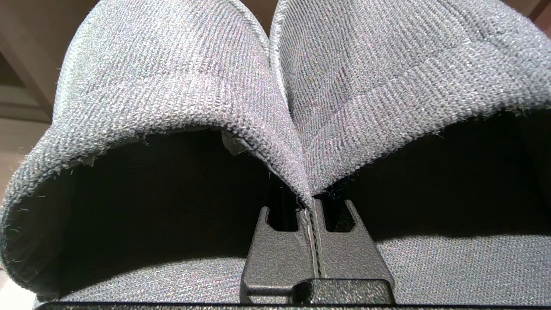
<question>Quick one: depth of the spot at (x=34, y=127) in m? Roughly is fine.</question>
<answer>0.88 m</answer>
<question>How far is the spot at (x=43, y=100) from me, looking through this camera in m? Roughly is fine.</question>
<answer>0.83 m</answer>
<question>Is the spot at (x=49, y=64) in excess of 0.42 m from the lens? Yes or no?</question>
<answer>yes</answer>
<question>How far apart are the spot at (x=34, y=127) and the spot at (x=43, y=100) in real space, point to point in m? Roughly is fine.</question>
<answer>0.12 m</answer>
